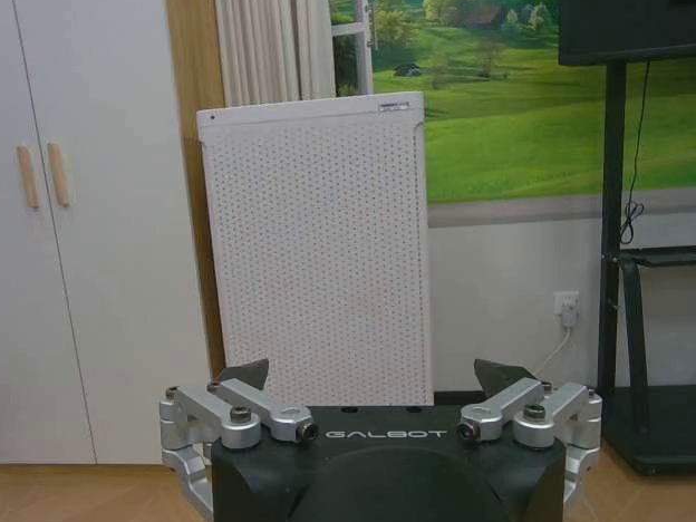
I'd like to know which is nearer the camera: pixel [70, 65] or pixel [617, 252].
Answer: pixel [70, 65]
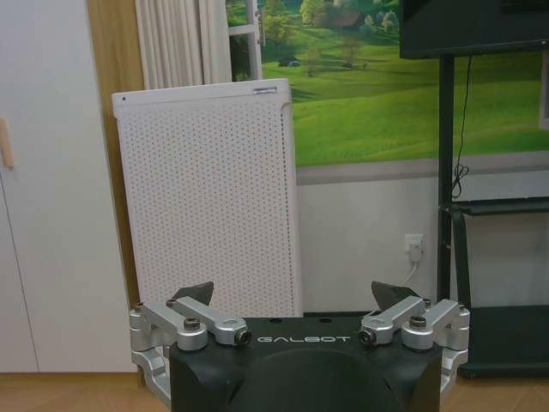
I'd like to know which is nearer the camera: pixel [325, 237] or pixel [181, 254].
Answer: pixel [181, 254]
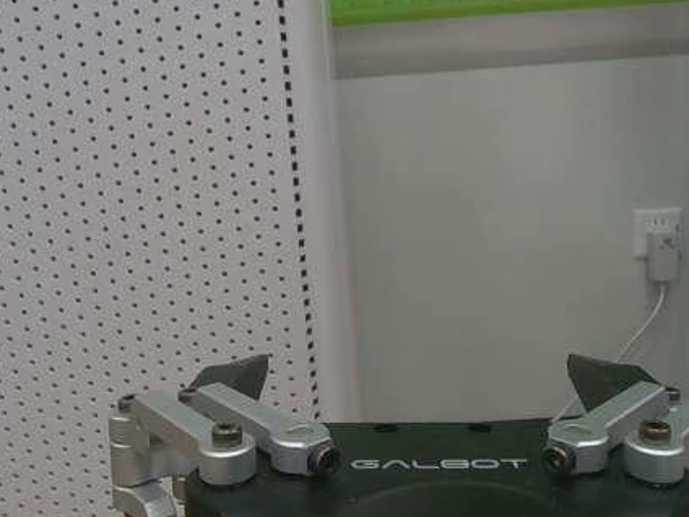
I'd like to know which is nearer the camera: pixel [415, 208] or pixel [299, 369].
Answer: pixel [299, 369]
